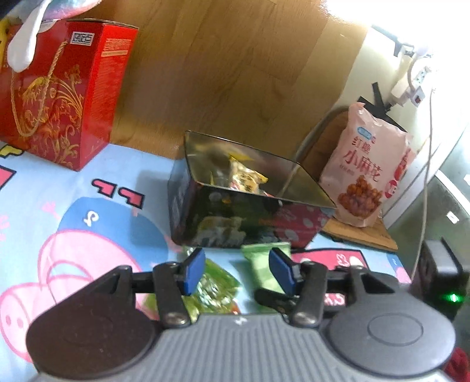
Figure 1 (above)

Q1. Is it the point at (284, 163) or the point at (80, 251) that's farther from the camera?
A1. point at (284, 163)

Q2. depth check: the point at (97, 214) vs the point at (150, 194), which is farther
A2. point at (150, 194)

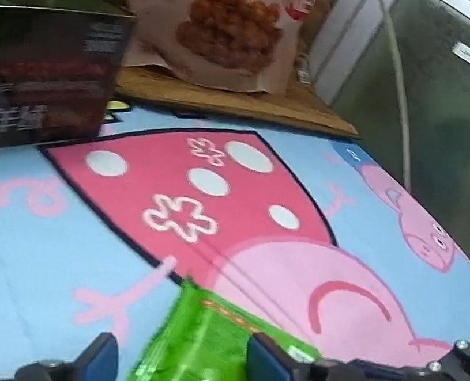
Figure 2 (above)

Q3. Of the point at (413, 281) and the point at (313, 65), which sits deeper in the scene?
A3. point at (313, 65)

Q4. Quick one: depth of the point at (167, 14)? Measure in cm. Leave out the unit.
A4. 37.4

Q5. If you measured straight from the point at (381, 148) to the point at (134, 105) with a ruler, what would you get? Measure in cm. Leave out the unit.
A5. 39.2

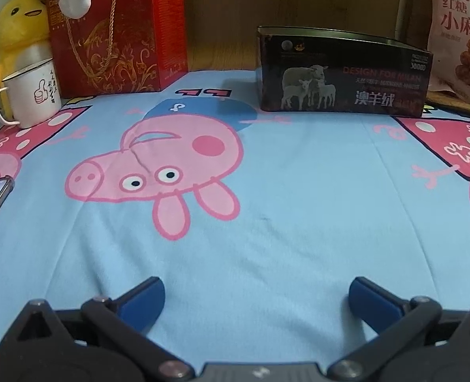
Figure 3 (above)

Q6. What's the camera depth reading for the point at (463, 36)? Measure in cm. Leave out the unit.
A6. 30.6

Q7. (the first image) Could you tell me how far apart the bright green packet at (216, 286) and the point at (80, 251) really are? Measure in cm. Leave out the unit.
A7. 13.9

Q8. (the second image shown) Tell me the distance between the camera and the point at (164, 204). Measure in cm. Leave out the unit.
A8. 24.4

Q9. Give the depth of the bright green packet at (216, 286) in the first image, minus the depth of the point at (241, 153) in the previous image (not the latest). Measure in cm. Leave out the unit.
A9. -14.5

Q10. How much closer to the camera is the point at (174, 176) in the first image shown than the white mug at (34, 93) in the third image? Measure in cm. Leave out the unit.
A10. 6.5

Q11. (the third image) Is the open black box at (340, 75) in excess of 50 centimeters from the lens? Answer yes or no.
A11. No

